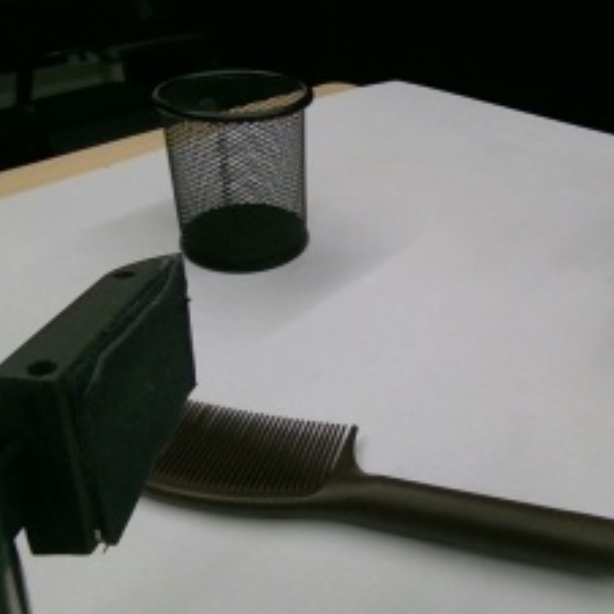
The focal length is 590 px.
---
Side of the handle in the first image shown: right.
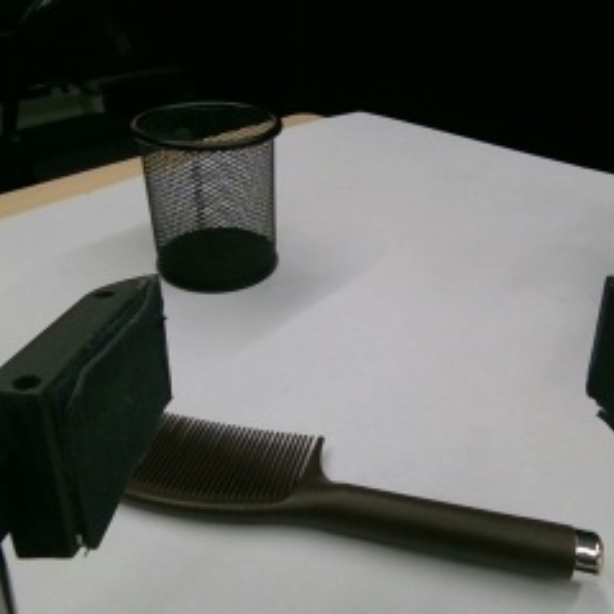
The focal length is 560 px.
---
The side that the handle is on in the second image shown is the right.
